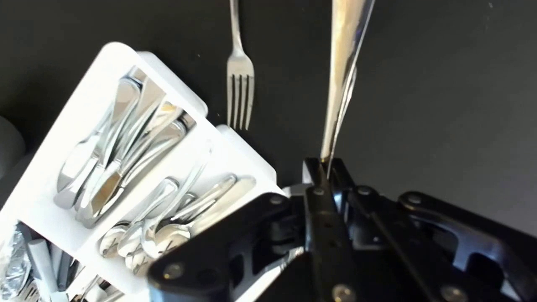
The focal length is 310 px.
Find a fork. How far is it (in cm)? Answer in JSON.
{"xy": [239, 63], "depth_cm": 26.7}
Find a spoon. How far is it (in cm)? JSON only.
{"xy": [162, 192], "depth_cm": 34.8}
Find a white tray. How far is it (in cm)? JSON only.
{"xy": [30, 206], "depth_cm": 36.7}
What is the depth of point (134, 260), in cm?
39.3
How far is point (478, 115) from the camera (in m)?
0.250
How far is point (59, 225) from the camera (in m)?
0.380
